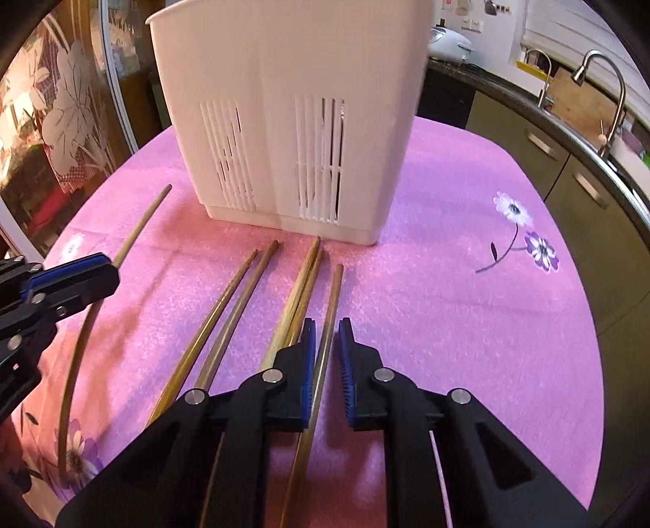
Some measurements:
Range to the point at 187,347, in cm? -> It's 12.1cm away.
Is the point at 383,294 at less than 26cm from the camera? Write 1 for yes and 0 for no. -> 1
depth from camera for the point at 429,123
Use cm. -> 32.6cm from the camera.
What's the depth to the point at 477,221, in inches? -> 7.4in from the camera.
